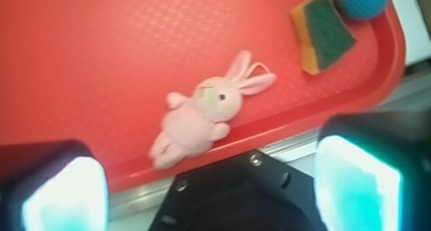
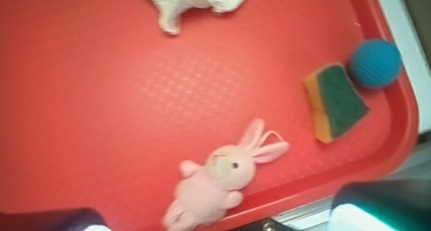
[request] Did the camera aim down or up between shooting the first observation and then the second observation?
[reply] up
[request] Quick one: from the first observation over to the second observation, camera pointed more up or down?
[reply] up
